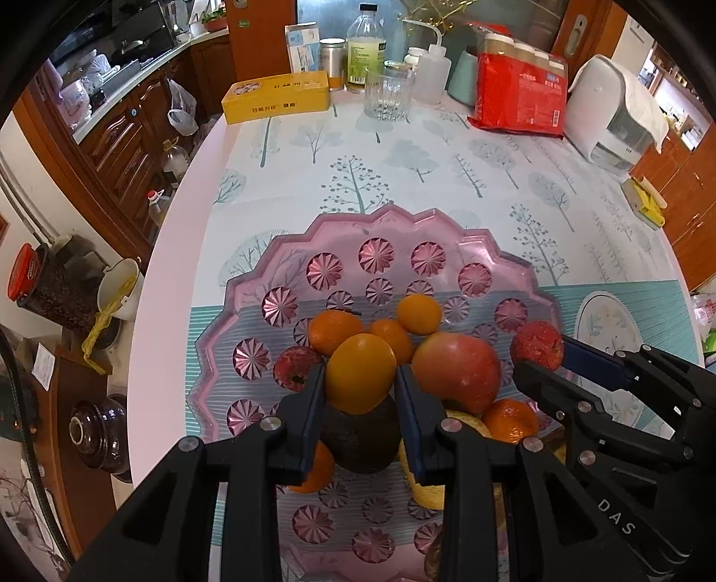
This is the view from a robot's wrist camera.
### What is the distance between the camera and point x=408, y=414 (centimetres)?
8.6cm

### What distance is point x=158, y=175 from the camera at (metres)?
1.046m

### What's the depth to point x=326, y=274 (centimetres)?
20.8cm

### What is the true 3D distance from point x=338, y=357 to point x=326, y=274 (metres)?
0.106m

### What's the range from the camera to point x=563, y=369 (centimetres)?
15.8cm

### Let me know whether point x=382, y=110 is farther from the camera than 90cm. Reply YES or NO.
NO

